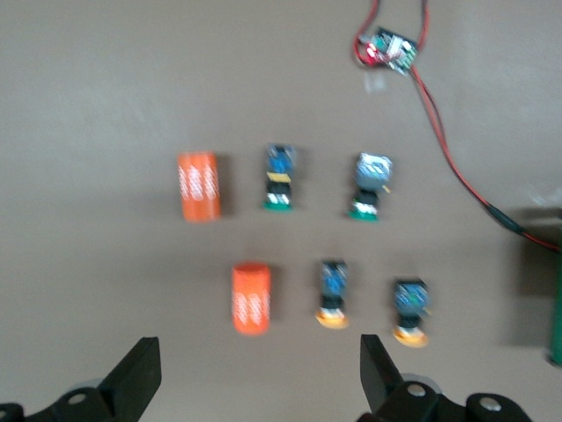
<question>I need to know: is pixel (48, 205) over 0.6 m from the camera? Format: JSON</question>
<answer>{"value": false}</answer>
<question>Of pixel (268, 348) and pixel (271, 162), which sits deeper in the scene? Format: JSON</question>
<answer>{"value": "pixel (268, 348)"}</answer>
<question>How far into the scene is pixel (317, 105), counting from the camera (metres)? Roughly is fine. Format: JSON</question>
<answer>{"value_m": 0.41}</answer>
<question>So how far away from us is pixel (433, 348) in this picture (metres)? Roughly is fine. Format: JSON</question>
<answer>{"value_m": 0.46}</answer>
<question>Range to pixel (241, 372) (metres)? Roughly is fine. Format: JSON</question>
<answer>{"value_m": 0.49}</answer>
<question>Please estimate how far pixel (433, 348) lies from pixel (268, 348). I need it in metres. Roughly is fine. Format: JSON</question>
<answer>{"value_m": 0.23}</answer>
